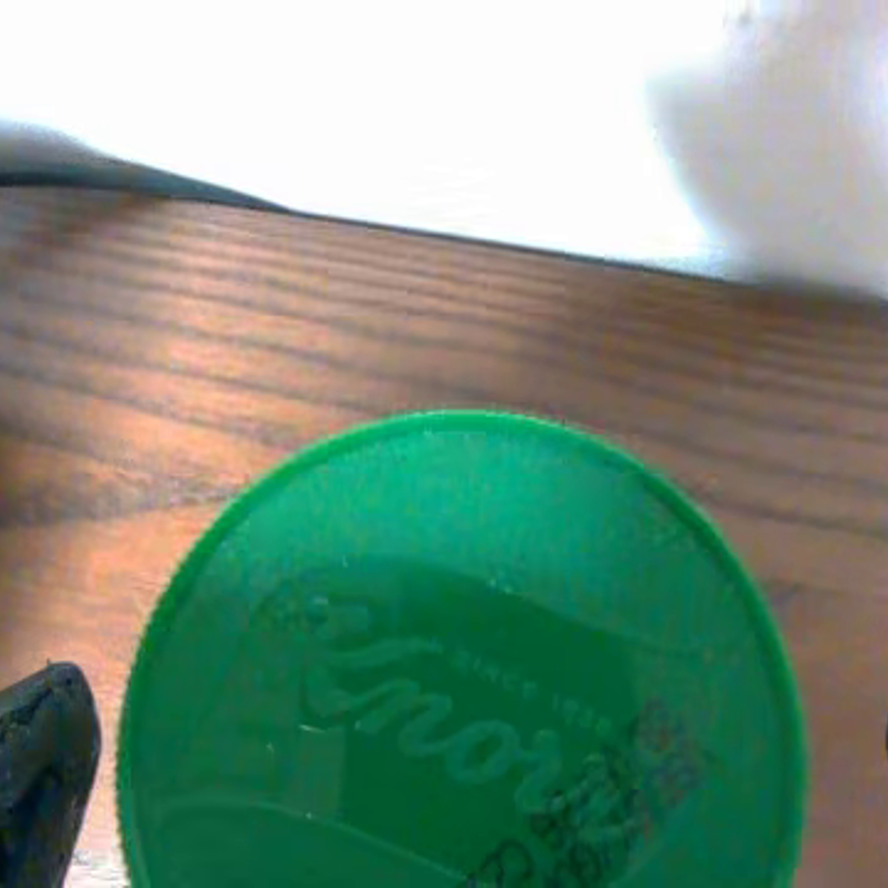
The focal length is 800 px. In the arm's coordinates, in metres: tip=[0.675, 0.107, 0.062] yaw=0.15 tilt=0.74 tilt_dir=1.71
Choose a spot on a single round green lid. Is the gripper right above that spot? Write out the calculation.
Single round green lid: at (464, 627)
Going straight down, the gripper lands at: (477, 734)
Offset right in the image ≈ -0.001 m
Offset up in the image ≈ 0.010 m
Image right, in the arm's axes = (cos(yaw), sin(yaw)) = (cos(0.15), sin(0.15)) = (0.989, 0.149)
Image up, in the arm's axes = (-sin(yaw), cos(yaw)) = (-0.149, 0.989)
Move = offset right * image right + offset up * image up = -0.001 * (0.989, 0.149) + 0.010 * (-0.149, 0.989) = (-0.002, 0.010) m
Target = tip + move = (0.675, 0.107) + (-0.002, 0.010) = (0.673, 0.117) m
Length of the move = sqrt((-0.002)^2 + 0.010^2) = 0.010 m
Lined up (within 0.02 m)? 0.010 < 0.02, so yes
